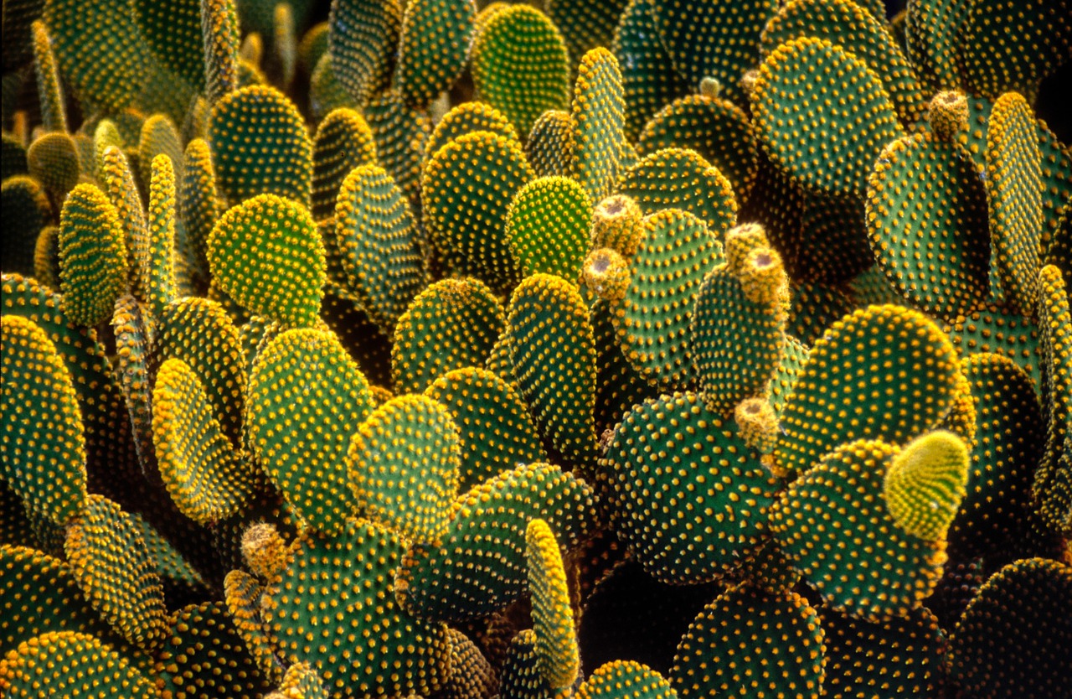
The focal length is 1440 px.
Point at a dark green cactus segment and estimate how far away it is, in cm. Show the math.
Position in the image: (1014, 204)
Edges: (1010, 92), (1017, 309)
Size in pixels = √((1017 − 1010)² + (309 − 92)²) = 217 px
Actual size ≈ 12.5 cm
Distance from the camera = focal length × actual size ÷ size in pixels = 1440 × 12.5 ÷ 217 = 82.9 cm
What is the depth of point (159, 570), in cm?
80.3
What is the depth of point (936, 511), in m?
0.678
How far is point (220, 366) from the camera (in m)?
0.819
